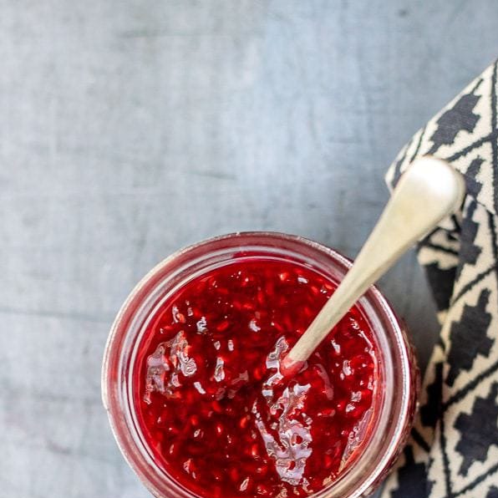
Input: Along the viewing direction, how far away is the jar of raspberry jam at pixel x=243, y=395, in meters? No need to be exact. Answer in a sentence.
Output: From the lens, the jar of raspberry jam at pixel x=243, y=395 is about 0.35 m away.
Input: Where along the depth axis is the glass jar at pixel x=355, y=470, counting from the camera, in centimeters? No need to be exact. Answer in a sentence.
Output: The camera is separated from the glass jar at pixel x=355, y=470 by 35 cm.
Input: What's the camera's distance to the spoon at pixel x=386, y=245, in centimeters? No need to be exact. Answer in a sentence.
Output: From where the picture was taken, the spoon at pixel x=386, y=245 is about 31 cm away.
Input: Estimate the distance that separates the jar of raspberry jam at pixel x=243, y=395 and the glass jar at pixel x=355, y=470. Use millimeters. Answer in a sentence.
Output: Between the jar of raspberry jam at pixel x=243, y=395 and the glass jar at pixel x=355, y=470, the distance is 33 mm.
